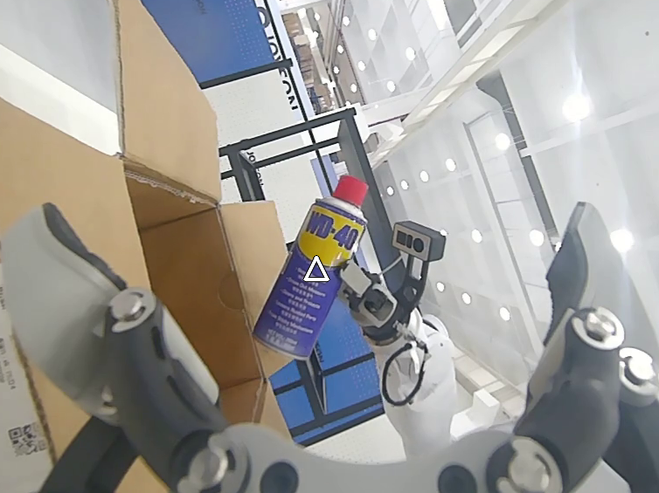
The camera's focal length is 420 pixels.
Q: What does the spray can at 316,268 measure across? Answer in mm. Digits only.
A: 58
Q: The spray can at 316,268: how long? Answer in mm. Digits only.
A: 200
